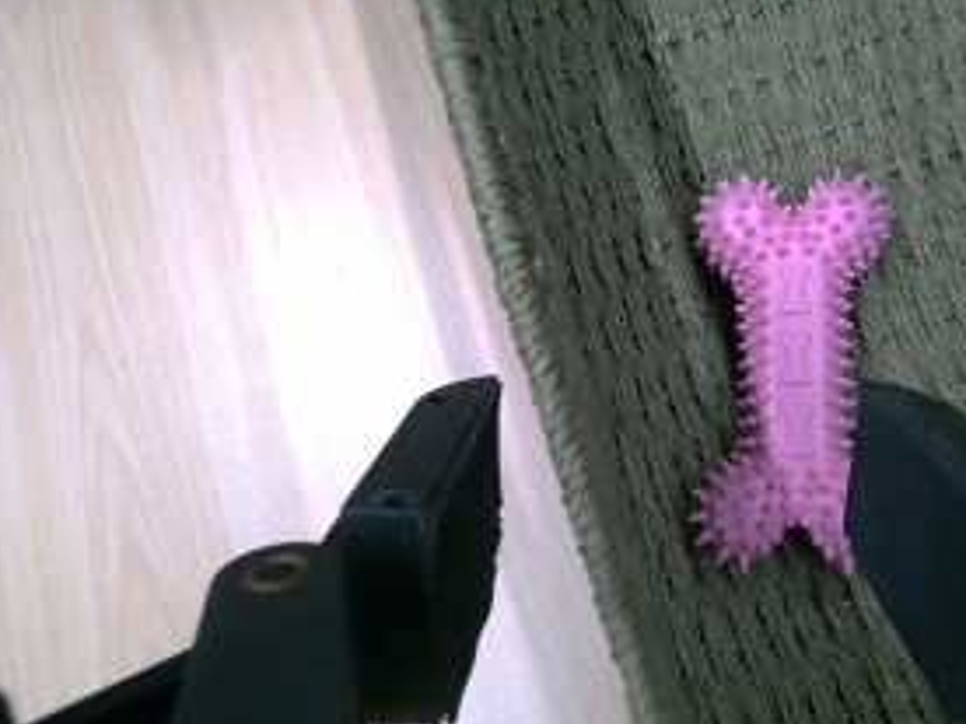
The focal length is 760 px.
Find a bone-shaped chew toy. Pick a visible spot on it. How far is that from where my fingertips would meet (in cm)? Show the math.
Where the fingertips would meet: at (661, 421), depth ≈ 11.2 cm
Bone-shaped chew toy: at (792, 372), depth ≈ 21.6 cm
Ahead = object depth - fingertip depth = 21.6 - 11.2 = 10.4 cm
Right of the fingertips ≈ 4.5 cm
Down from the fingertips ≈ -0.8 cm
Straight-line distance = √(ahead² + right² + down²) = √(10.4² + 4.5² + (-0.8)²) = 11.4 cm
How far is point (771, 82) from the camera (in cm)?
26.3
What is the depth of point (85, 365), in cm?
28.3
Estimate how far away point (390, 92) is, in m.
0.286
